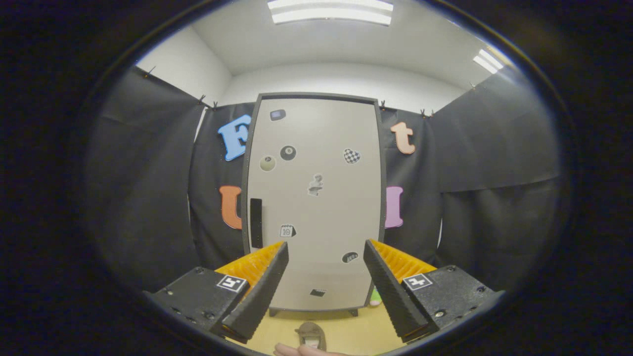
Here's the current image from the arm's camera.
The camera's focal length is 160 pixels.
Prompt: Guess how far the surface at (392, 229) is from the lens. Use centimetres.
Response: ~99.5 centimetres.

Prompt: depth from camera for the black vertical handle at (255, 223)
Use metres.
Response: ~0.371 metres.

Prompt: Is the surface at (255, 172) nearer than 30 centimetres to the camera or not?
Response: No.

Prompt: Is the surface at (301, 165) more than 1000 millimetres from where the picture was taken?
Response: No.

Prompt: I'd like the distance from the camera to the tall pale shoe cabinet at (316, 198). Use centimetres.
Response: ~41.2 centimetres.

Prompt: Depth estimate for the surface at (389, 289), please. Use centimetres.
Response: ~7.6 centimetres.

